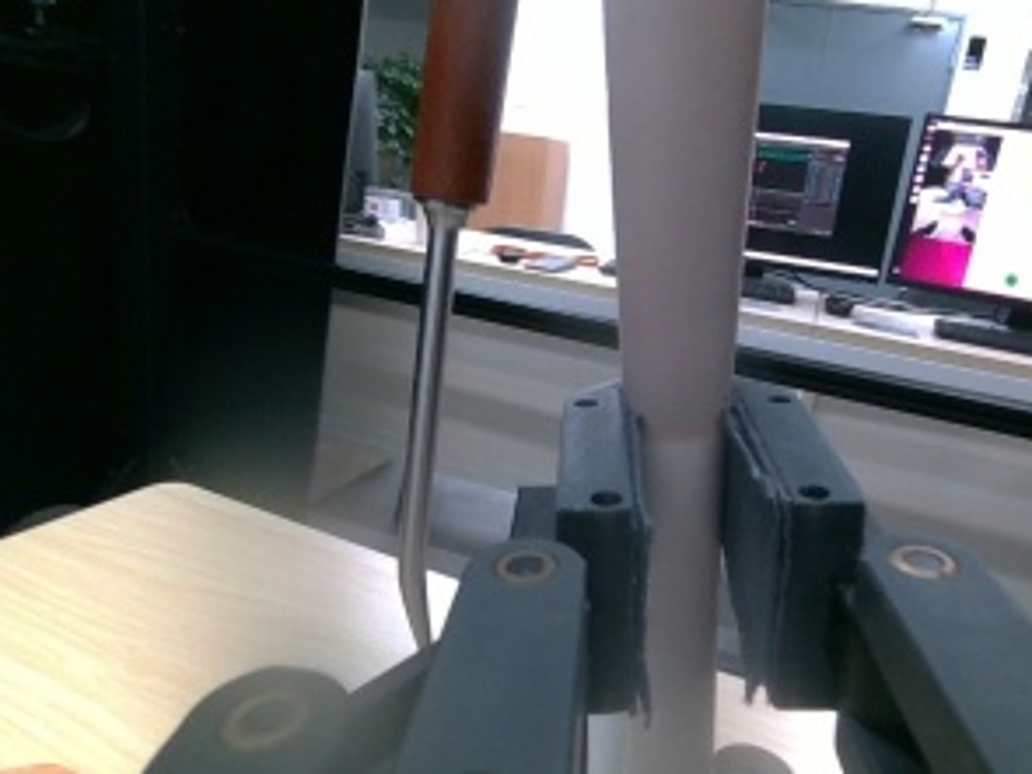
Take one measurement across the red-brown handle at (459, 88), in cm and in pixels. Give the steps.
Real span: about 1.6 cm
Edge pixels: (423, 83), (503, 95)
Apparent span = sqrt((503 - 423)^2 + (95 - 83)^2) = 81 px
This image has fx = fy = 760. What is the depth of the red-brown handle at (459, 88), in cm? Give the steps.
Distance from the camera = focal length * real span / apparent span = 760 * 1.6 / 81 = 15.0 cm
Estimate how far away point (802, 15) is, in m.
3.872
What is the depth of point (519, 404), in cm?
165.9
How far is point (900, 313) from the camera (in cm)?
163.7
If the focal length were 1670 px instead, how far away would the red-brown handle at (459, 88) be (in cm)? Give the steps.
Distance from the camera = focal length * real span / apparent span = 1670 * 1.6 / 81 = 33.0 cm
